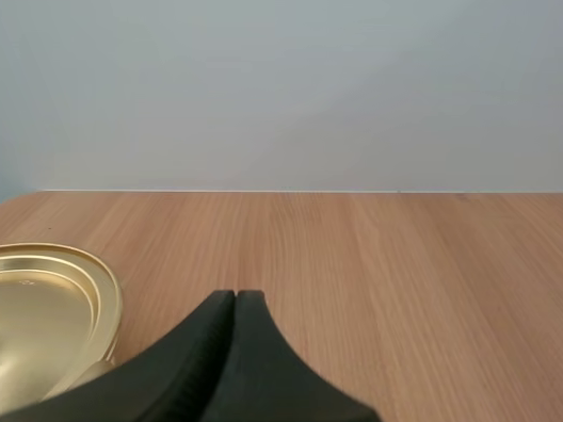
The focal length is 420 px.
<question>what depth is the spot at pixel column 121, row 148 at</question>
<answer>about 48.0 cm</answer>
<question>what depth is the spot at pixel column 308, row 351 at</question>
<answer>about 29.2 cm</answer>
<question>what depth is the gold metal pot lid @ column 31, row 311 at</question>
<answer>about 24.2 cm</answer>
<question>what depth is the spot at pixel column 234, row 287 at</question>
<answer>about 35.2 cm</answer>
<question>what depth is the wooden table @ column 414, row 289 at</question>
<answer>about 34.7 cm</answer>
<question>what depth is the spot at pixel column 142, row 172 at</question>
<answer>about 49.5 cm</answer>
